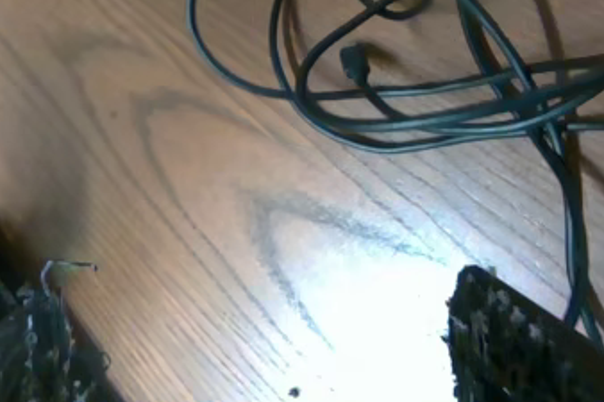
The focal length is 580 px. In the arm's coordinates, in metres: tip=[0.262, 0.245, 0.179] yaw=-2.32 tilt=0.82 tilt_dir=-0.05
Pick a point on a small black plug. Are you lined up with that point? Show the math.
Small black plug: pixel (354, 61)
Spot straight below the gripper: (499, 261)
Error right in the image ≈ -0.060 m
Error up in the image ≈ 0.096 m
Image right, in the arm's axes = (cos(yaw), sin(yaw)) = (cos(-2.32), sin(-2.32)) = (-0.681, -0.732)
Image up, in the arm's axes = (-sin(yaw), cos(yaw)) = (0.732, -0.681)
Move = error right × image right + error up × image up = -0.060 × (-0.681, -0.732) + 0.096 × (0.732, -0.681) = (0.111, -0.021) m
New position = tip + move = (0.262, 0.245) + (0.111, -0.021) = (0.373, 0.224) m
Length of the move = √(0.111² + (-0.021)²) = 0.113 m
Lined up (within 0.02 m)? 0.113 ≥ 0.02, so no
